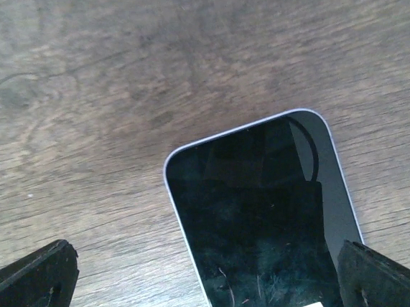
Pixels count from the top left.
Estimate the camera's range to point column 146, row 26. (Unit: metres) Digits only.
0.122
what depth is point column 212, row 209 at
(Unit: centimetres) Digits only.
12.3
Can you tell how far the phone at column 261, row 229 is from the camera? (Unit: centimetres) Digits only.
12.2
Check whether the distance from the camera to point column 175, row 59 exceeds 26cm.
No.
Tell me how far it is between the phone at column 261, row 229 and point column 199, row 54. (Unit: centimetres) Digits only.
8.0
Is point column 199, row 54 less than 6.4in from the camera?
Yes.
